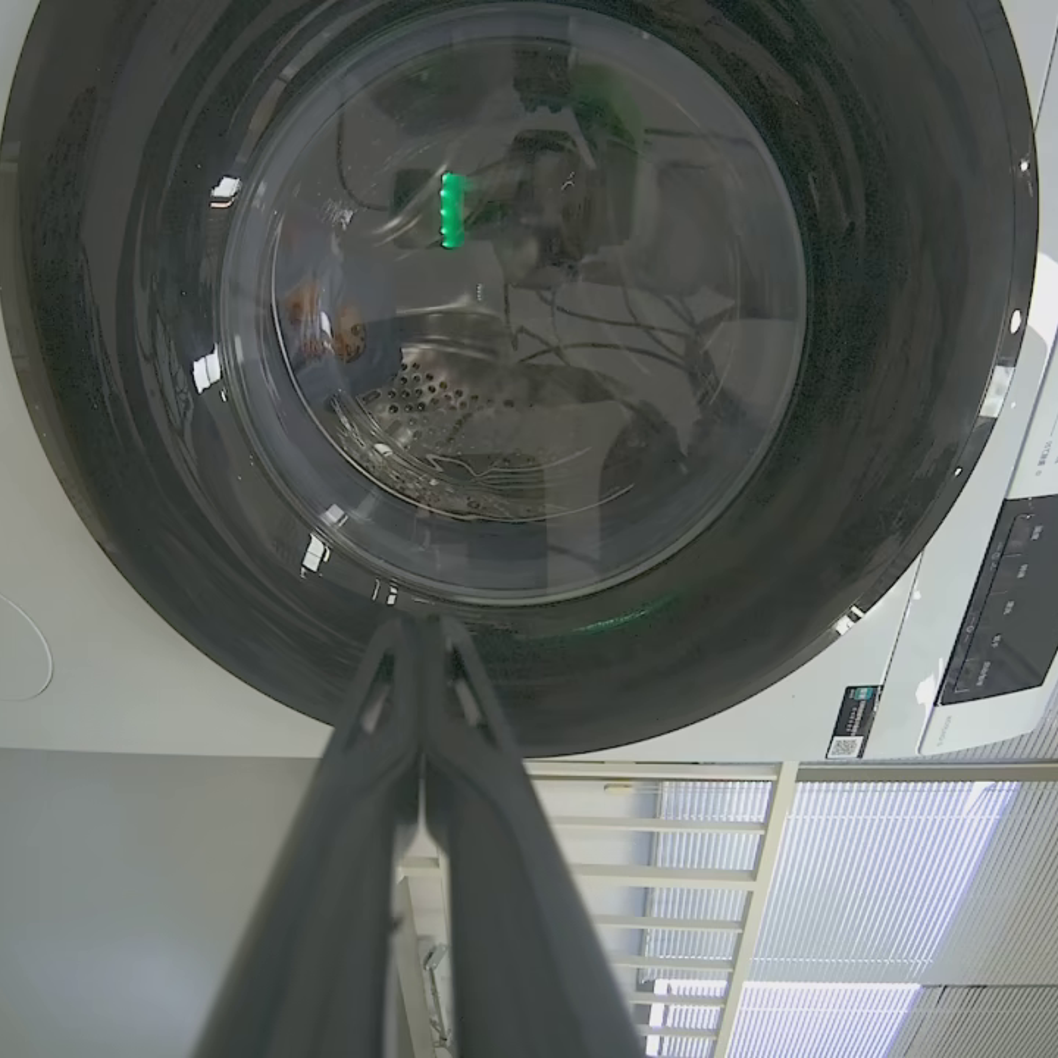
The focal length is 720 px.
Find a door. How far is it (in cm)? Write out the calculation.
Position in the image: (88, 441)
Endpoints: (19, 378), (991, 378)
Apparent span = 991 - 19 = 972 px
Physical span ~ 42.9 cm
Distance = focal length * physical span / apparent span = 720 * 42.9 / 972 = 31.8 cm
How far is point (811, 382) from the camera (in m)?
0.324
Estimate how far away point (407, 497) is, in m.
0.401
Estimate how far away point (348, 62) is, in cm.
30.0
